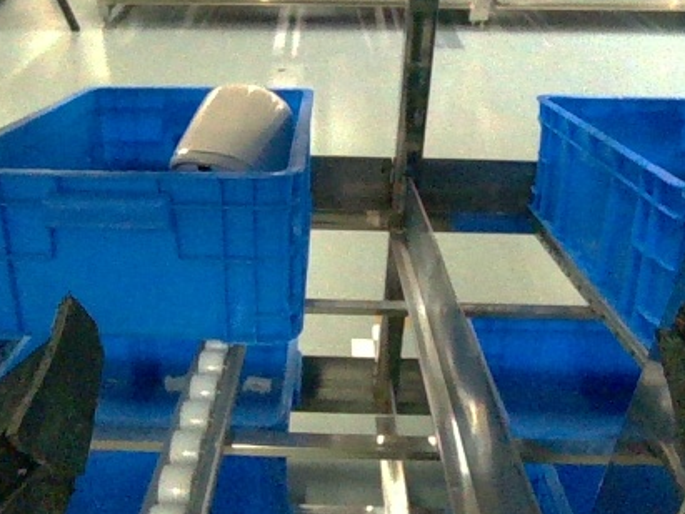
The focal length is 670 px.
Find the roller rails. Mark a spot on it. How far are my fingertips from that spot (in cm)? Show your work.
Where the fingertips would meet: pixel (387, 338), depth ≈ 10.0 cm
Roller rails: pixel (187, 458), depth ≈ 48.2 cm
Ahead = object depth - fingertip depth = 48.2 - 10.0 = 38.2 cm
Right of the fingertips ≈ -11.1 cm
Down from the fingertips ≈ 17.4 cm
Total distance = √(ahead² + right² + down²) = √(38.2² + (-11.1)² + 17.4²) = 43.4 cm
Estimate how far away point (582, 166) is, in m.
0.785
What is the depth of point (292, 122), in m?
0.889
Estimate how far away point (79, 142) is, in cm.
89.4
